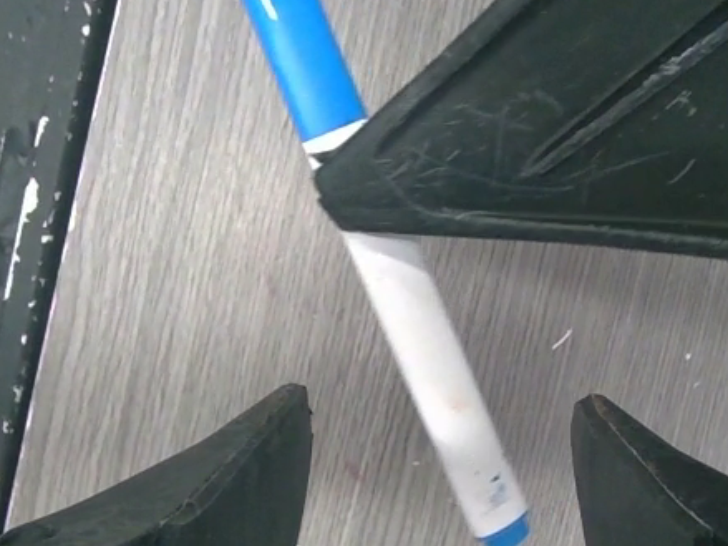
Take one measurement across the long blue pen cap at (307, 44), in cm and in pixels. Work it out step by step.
Physical size ~ 1.2 cm
Edge pixels: (268, 60), (334, 34)
Size in the image = sqrt((334 - 268)**2 + (60 - 34)**2) = 71 px
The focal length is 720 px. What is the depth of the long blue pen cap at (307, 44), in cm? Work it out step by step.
Distance from the camera = focal length * physical size / size in the image = 720 * 1.2 / 71 = 12.2 cm
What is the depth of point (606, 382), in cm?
27.1
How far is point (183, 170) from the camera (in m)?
0.242
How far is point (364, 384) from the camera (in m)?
0.258
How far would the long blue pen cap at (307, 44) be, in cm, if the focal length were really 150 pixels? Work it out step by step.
Distance from the camera = focal length * physical size / size in the image = 150 * 1.2 / 71 = 2.5 cm
